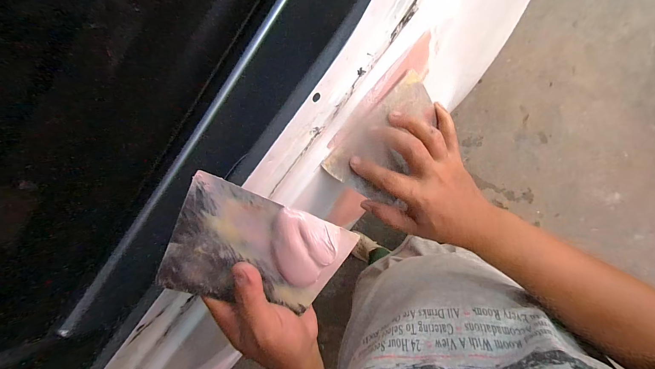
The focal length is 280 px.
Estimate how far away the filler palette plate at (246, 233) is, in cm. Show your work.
Opposite edges: (178, 216), (333, 274)
Actual span ≈ 13.5 cm
Apparent span = √((333 − 178)² + (274 − 216)²) = 165 px
Distance = focal length × actual span ÷ apparent span = 280 × 13.5 ÷ 165 = 22.9 cm
